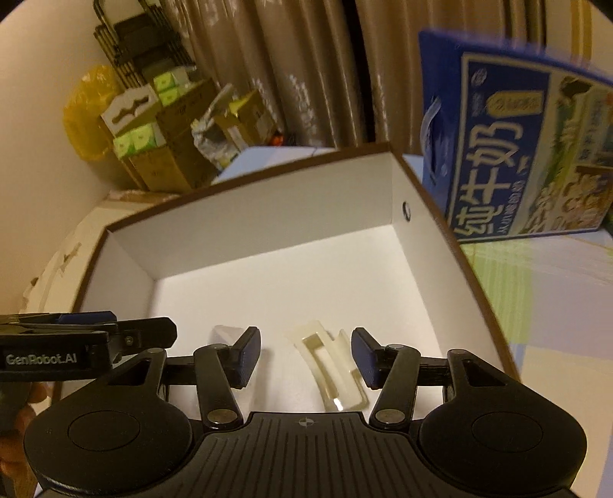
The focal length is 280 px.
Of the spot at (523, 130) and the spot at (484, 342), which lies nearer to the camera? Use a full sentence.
Of the spot at (523, 130) and the spot at (484, 342), the lower depth value goes to the spot at (484, 342).
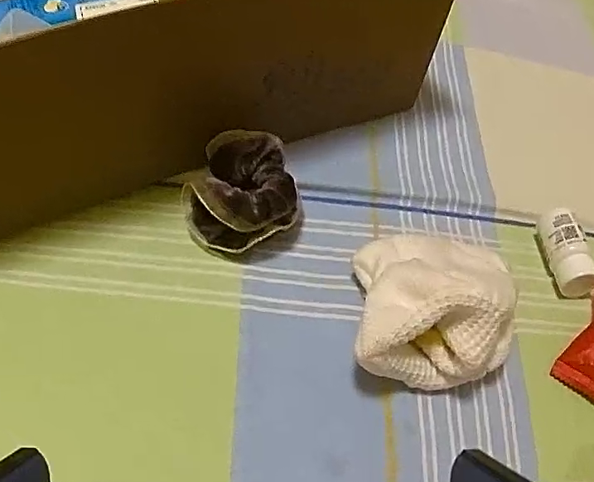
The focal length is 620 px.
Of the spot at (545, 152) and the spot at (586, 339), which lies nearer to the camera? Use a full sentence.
Of the spot at (545, 152) and the spot at (586, 339), the lower depth value goes to the spot at (586, 339).
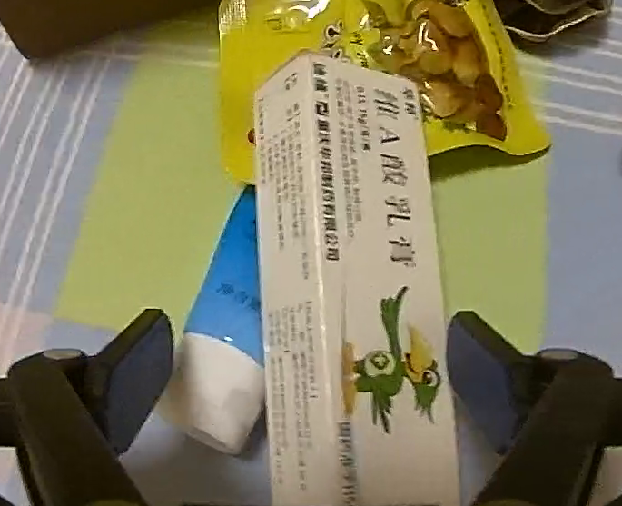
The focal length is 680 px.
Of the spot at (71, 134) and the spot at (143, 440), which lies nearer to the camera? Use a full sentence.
Of the spot at (71, 134) and the spot at (143, 440), the lower depth value goes to the spot at (143, 440).
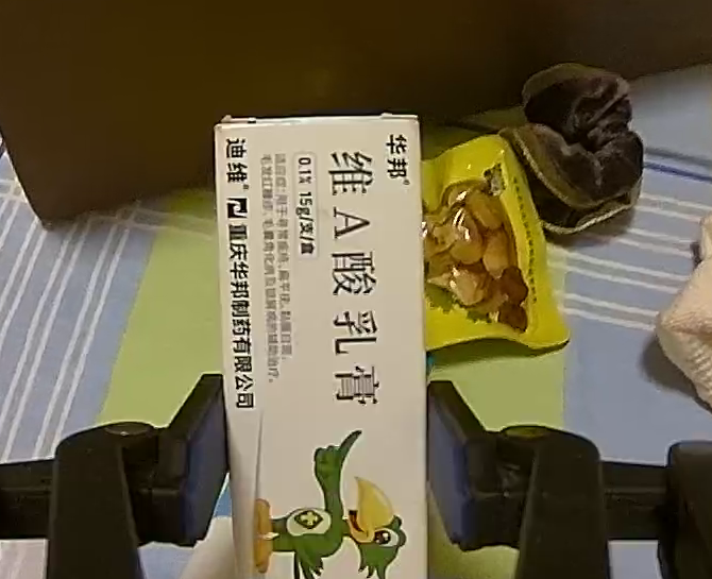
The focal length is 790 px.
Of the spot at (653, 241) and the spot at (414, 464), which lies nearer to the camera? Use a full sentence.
Of the spot at (653, 241) and the spot at (414, 464), the lower depth value goes to the spot at (414, 464).
